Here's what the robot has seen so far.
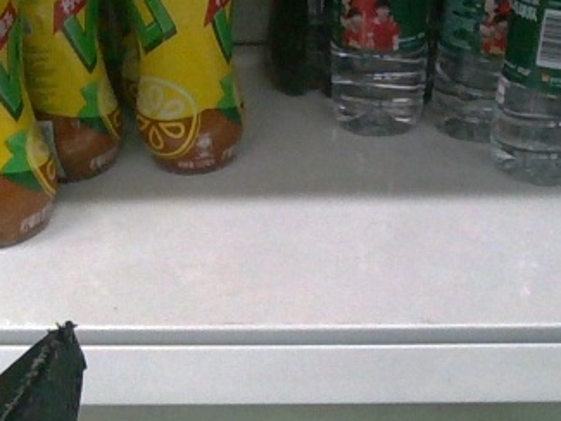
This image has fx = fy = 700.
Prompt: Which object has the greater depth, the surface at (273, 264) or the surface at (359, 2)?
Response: surface at (359, 2)

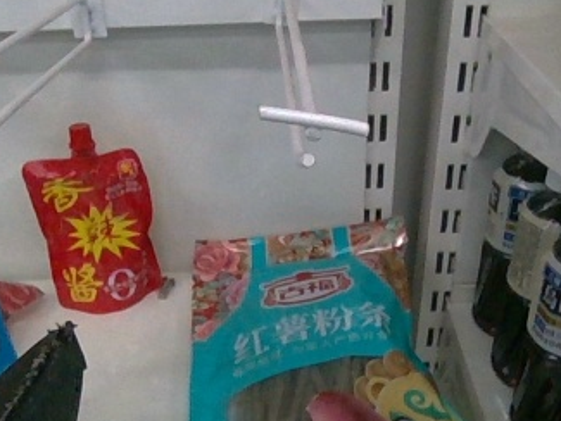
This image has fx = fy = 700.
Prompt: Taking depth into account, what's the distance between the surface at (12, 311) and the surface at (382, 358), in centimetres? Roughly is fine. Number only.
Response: 32

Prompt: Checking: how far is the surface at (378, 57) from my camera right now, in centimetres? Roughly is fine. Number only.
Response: 59

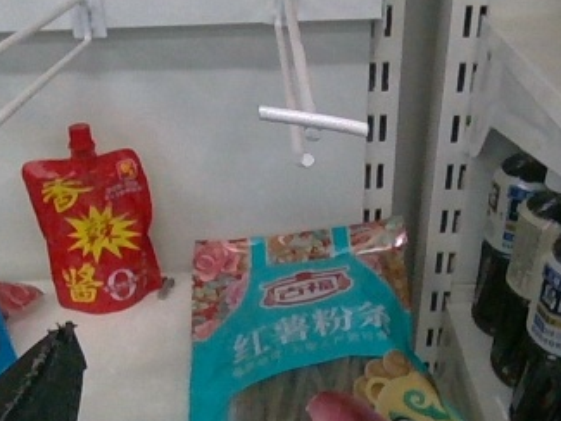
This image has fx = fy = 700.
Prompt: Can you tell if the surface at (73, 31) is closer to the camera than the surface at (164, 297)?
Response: yes

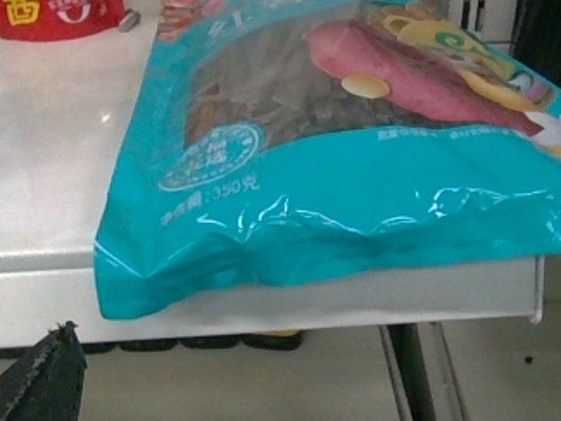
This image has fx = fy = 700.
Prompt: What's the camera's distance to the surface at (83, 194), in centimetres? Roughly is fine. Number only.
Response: 30

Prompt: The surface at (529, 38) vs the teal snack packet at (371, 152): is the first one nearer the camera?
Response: no

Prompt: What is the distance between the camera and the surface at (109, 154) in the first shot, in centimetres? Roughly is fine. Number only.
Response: 42

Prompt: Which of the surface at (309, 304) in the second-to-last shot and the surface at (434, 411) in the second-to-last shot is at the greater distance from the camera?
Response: surface at (309, 304) in the second-to-last shot

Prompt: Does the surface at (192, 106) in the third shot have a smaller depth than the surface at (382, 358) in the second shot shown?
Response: no

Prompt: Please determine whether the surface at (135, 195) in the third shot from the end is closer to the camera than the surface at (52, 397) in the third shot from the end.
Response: no

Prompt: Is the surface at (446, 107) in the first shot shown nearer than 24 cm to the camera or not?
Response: no

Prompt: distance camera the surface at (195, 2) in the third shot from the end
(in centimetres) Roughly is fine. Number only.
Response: 53

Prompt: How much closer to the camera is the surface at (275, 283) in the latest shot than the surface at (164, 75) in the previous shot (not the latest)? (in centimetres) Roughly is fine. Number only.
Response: 34

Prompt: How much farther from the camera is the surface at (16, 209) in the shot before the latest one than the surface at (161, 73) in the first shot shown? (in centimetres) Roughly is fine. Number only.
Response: 24

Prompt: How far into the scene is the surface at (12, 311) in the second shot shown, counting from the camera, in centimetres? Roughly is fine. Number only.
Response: 60

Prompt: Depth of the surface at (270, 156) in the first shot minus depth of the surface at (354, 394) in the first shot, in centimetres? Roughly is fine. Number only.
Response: 14

